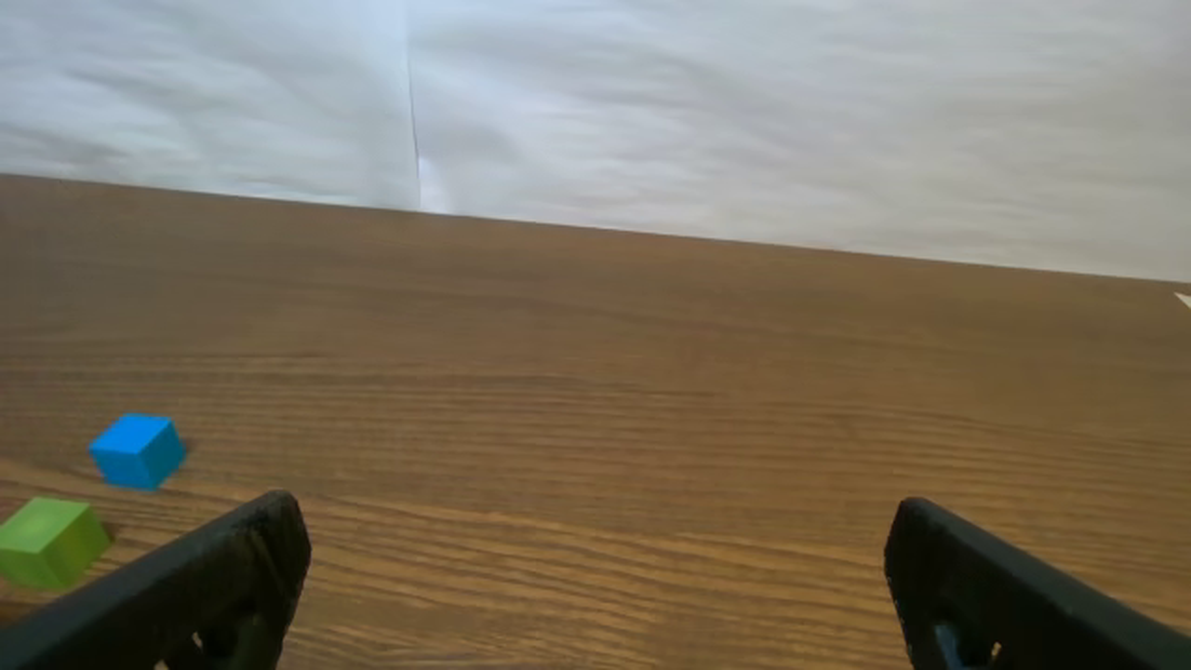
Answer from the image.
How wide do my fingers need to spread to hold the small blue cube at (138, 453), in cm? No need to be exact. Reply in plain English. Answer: About 4 centimeters across.
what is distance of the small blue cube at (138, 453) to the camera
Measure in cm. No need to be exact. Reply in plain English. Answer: About 30 centimeters.
